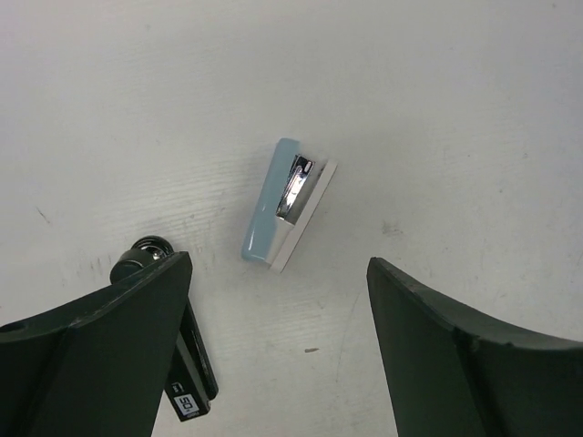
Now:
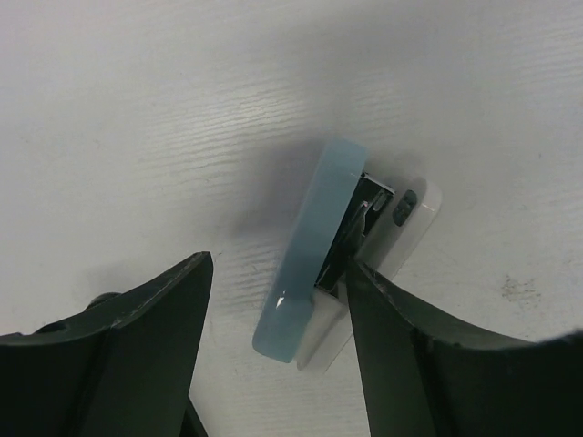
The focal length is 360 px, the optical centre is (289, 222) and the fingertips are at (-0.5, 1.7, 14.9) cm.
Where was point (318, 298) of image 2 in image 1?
[279, 220]
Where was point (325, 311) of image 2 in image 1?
[283, 228]
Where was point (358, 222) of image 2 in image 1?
[295, 179]
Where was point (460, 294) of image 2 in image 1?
[359, 232]
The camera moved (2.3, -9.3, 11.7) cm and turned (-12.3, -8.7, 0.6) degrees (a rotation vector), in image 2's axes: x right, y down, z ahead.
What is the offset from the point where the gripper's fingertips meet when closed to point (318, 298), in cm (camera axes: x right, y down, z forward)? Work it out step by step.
In image 1: (279, 220)
Lens distortion: small
Corrected for the turn = (279, 220) rotated by (12.3, 8.7, -0.6) degrees = (334, 141)
Disparity in y = 141 - 298 = -157 px
Pixels from centre = 141 - 222 = -81 px
Depth = (focal length * move down - pixels from centre * move ahead) / disparity = (360 * (-9.3) - (-81) * 11.7) / (-157) = (-3348 - (-947.7)) / (-157) = -2400.3 / (-157) = 15.3 cm
Right of the camera = (x - centre x) * depth / focal length = (318 - 289) * 15.3 / 360 = 1.2 cm
Down from the camera = (y - centre y) * depth / focal length = (298 - 222) * 15.3 / 360 = 3.2 cm
Offset = (right, down, depth) - fingertips = (1.2, 3.2, 15.3) - (-0.5, 1.7, 14.9) = (1.7, 1.5, 0.4) cm
Between the fingers? maybe
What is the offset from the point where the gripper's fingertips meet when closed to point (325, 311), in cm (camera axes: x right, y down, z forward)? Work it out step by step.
In image 1: (283, 228)
Lens distortion: small
Corrected for the turn = (283, 228) rotated by (12.3, 8.7, -0.6) degrees = (338, 149)
Disparity in y = 149 - 311 = -162 px
Pixels from centre = 149 - 222 = -73 px
Depth = (focal length * move down - pixels from centre * move ahead) / disparity = (360 * (-9.3) - (-73) * 11.7) / (-162) = (-3348 - (-854.1)) / (-162) = -2493.9 / (-162) = 15.4 cm
Right of the camera = (x - centre x) * depth / focal length = (325 - 289) * 15.4 / 360 = 1.5 cm
Down from the camera = (y - centre y) * depth / focal length = (311 - 222) * 15.4 / 360 = 3.8 cm
Offset = (right, down, depth) - fingertips = (1.5, 3.8, 15.4) - (-0.5, 1.7, 14.9) = (2.0, 2.1, 0.5) cm
Between the fingers? maybe
